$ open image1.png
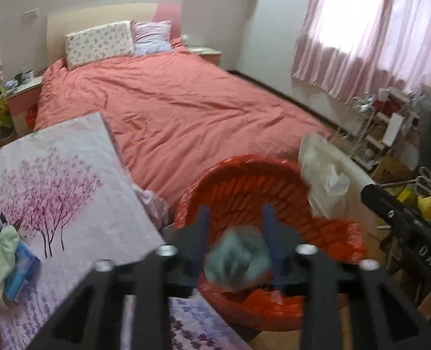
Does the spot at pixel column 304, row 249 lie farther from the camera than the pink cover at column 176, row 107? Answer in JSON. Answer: {"value": false}
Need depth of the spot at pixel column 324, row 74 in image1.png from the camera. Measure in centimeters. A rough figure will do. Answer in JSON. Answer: {"value_cm": 194}
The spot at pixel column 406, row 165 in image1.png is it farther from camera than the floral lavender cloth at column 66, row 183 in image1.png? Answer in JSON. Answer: {"value": true}
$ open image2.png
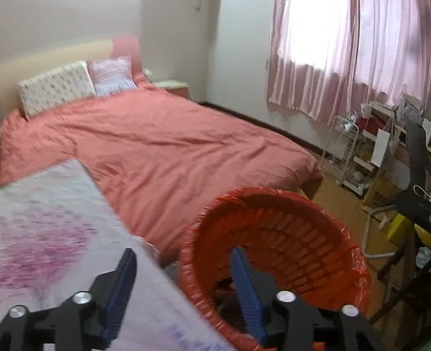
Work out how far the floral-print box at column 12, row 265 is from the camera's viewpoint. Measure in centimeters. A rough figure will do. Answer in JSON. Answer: {"value_cm": 18}
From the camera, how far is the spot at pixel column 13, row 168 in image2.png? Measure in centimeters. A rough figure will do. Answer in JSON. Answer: {"value_cm": 80}
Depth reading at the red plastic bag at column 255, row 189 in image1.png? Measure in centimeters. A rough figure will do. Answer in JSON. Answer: {"value_cm": 39}
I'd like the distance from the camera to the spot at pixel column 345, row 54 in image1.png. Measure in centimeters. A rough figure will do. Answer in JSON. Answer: {"value_cm": 162}
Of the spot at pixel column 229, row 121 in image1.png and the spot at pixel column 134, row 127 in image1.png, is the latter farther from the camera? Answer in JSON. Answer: {"value": false}
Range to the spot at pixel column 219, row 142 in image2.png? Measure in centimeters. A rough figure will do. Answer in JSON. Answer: {"value_cm": 114}
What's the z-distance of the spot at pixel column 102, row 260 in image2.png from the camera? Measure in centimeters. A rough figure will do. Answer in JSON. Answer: {"value_cm": 22}
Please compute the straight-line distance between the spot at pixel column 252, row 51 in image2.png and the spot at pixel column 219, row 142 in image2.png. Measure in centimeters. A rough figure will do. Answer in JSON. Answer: {"value_cm": 194}
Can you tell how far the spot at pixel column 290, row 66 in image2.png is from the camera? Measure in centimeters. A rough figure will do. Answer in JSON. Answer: {"value_cm": 217}
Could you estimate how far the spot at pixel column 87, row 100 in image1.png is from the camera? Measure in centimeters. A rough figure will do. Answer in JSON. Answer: {"value_cm": 96}
